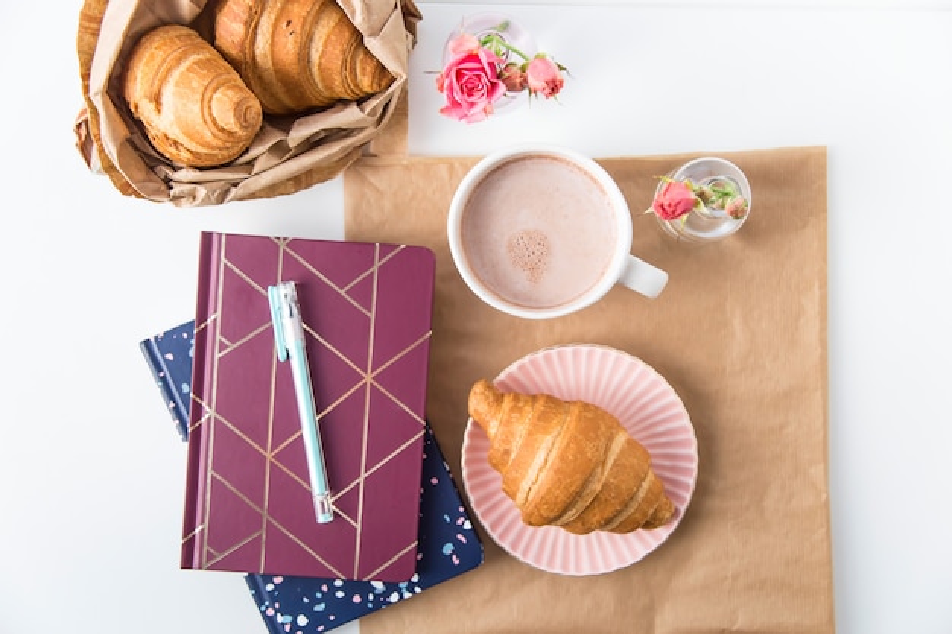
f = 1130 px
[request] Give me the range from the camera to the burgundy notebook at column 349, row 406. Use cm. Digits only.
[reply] 70.6
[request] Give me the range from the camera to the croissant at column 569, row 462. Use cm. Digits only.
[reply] 67.5
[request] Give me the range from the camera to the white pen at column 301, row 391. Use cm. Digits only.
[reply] 69.9
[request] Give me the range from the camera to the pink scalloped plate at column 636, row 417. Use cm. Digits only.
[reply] 72.4
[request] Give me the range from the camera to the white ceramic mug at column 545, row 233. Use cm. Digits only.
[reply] 69.6
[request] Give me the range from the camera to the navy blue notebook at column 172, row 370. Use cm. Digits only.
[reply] 72.4
